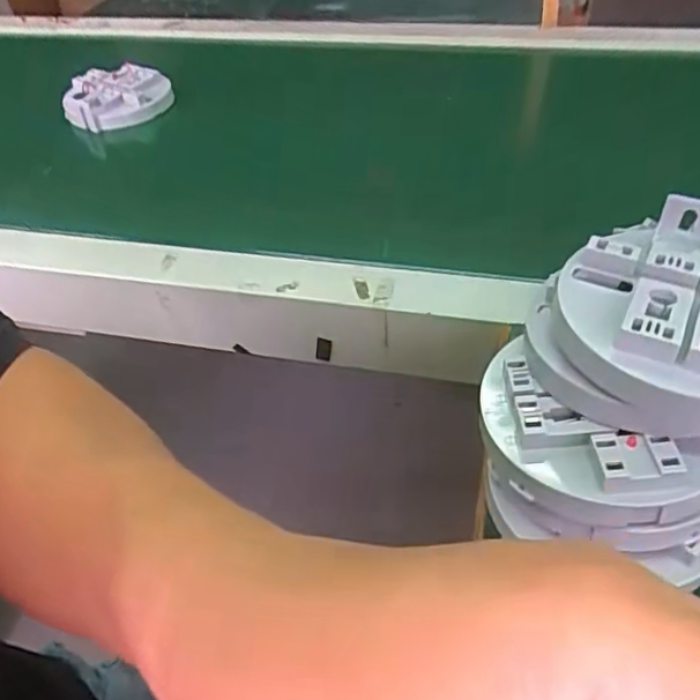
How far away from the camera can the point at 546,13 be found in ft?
2.366

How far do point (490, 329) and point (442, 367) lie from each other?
0.049 metres

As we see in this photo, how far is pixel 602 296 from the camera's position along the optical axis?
26.7cm

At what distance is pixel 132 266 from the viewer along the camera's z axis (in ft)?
1.476

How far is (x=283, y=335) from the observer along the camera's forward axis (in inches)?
17.53

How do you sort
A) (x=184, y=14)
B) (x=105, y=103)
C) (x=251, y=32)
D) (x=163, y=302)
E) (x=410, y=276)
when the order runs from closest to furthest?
1. (x=410, y=276)
2. (x=163, y=302)
3. (x=105, y=103)
4. (x=251, y=32)
5. (x=184, y=14)

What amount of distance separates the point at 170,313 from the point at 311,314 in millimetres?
107

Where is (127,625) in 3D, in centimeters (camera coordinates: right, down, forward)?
(-5.0, 6.1, 14.6)

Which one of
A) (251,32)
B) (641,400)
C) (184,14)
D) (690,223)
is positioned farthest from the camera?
(184,14)

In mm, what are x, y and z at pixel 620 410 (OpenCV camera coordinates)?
(103, 23, 250)

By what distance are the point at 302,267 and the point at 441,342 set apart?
10.5 centimetres

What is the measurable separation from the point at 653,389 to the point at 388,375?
22.6cm

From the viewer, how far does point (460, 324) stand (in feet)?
1.292

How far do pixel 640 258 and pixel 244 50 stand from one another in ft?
2.447

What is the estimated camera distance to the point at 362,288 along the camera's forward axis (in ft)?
1.388

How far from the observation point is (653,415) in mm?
243

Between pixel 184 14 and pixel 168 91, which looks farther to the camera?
pixel 184 14

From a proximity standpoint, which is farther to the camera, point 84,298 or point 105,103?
point 105,103

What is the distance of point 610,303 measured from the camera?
261mm

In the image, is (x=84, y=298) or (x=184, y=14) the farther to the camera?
(x=184, y=14)

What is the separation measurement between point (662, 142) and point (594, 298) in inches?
30.49

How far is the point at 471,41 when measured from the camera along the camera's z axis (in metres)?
0.746

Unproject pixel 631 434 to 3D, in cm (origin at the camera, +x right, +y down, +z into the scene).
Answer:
(10.9, 3.3, 25.5)
